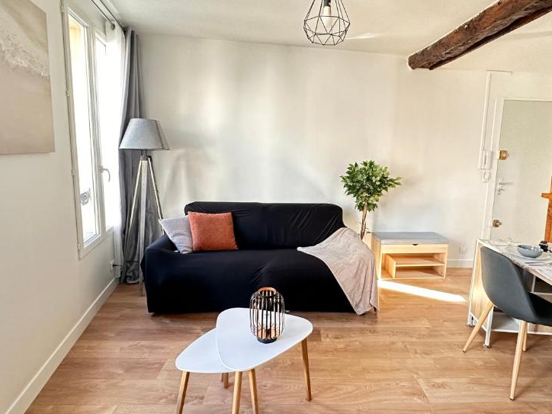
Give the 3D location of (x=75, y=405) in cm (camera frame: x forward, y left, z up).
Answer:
(188, 106, -107)

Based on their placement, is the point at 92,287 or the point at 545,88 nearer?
the point at 92,287

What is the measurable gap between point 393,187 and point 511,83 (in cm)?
192

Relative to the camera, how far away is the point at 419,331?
245cm

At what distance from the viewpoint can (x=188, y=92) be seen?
344 cm

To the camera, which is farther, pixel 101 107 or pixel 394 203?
pixel 394 203

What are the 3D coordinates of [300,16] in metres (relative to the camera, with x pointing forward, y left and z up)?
(2.53, -0.22, 1.62)

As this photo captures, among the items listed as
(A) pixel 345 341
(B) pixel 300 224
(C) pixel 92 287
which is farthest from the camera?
(B) pixel 300 224

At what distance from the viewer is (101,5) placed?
2.57 metres

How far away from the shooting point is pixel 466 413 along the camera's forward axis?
1.69 meters

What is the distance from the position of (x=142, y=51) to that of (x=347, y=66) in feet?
7.29

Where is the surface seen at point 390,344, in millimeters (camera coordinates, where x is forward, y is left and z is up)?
(2308, -872, -1017)

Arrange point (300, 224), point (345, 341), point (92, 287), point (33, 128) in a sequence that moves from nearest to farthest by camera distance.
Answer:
point (33, 128), point (345, 341), point (92, 287), point (300, 224)

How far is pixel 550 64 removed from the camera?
3088 millimetres

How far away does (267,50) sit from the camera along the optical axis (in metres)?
3.37

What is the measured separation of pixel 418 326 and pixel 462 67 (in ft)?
9.71

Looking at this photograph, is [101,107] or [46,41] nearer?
[46,41]

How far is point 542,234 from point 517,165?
103 cm

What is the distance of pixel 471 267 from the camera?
3.79 metres

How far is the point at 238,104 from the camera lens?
3470 millimetres

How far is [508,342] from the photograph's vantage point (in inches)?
90.1

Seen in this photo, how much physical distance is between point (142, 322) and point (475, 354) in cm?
254

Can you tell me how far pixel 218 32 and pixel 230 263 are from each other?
7.42 ft
